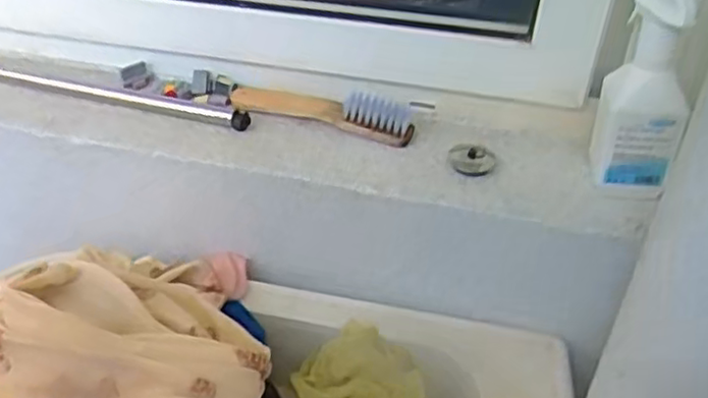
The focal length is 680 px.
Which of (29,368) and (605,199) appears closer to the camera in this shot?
(29,368)

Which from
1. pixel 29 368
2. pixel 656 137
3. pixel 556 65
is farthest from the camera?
pixel 556 65

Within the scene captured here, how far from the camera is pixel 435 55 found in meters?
0.698

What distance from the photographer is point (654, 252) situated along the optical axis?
0.490 metres

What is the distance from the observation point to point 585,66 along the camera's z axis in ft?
2.201

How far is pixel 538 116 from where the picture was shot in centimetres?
71.0

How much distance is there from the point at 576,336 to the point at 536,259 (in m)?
0.091

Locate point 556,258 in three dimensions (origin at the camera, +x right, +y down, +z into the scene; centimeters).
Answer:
(18.5, 5.4, 64.5)

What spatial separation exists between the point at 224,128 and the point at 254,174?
7.1 cm

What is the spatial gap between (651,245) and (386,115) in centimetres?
30.1

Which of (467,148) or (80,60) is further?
(80,60)

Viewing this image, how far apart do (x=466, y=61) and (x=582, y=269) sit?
0.230 metres

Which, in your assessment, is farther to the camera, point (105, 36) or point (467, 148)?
point (105, 36)

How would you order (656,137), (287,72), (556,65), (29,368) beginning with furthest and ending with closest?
(287,72) > (556,65) > (656,137) > (29,368)

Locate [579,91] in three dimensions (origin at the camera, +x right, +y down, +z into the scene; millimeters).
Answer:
(219, -106, 689)

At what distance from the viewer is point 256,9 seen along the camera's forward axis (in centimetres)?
71.6

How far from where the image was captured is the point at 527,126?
720 millimetres

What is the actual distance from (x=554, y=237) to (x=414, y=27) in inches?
9.65

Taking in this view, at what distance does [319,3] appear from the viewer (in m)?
0.736

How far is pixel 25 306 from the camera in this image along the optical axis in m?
0.504

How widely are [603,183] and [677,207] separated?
185 mm

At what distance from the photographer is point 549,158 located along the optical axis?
680mm

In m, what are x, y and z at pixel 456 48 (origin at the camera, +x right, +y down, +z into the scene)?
(0.101, -0.150, 0.690)
